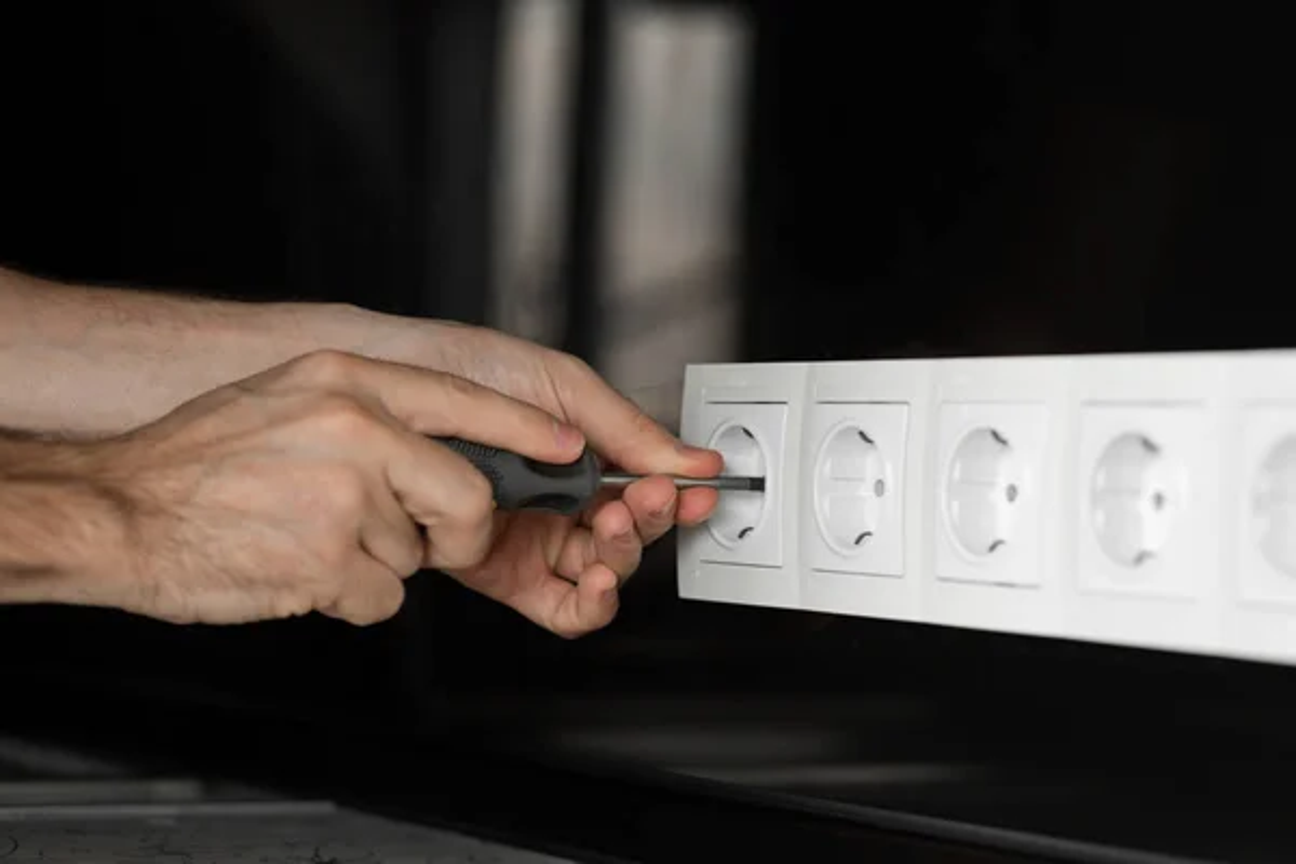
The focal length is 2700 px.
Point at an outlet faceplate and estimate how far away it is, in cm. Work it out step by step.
Position in the image: (1143, 500)
Edges: (1141, 592), (1143, 405)
Size in the image = sqrt((1143 - 1141)**2 + (592 - 405)**2) = 187 px
Physical size ~ 5.6 cm
Depth = focal length * physical size / size in the image = 2700 * 5.6 / 187 = 80.9 cm
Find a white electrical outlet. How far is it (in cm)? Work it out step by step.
Position in the image: (746, 450)
Edges: (744, 601), (748, 366)
Size in the image = sqrt((748 - 744)**2 + (601 - 366)**2) = 235 px
Physical size ~ 8.1 cm
Depth = focal length * physical size / size in the image = 2700 * 8.1 / 235 = 93.1 cm
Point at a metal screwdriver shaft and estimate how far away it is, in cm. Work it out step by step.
Position in the image: (692, 482)
Edges: (599, 478), (763, 484)
Size in the image = sqrt((763 - 599)**2 + (484 - 478)**2) = 164 px
Physical size ~ 5.6 cm
Depth = focal length * physical size / size in the image = 2700 * 5.6 / 164 = 92.2 cm
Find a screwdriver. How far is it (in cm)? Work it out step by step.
Position in the image: (564, 478)
Edges: (435, 439), (763, 491)
Size in the image = sqrt((763 - 435)**2 + (491 - 439)**2) = 332 px
Physical size ~ 10.5 cm
Depth = focal length * physical size / size in the image = 2700 * 10.5 / 332 = 85.4 cm
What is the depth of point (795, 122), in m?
0.96
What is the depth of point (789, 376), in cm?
91.9
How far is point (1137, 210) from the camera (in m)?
0.84
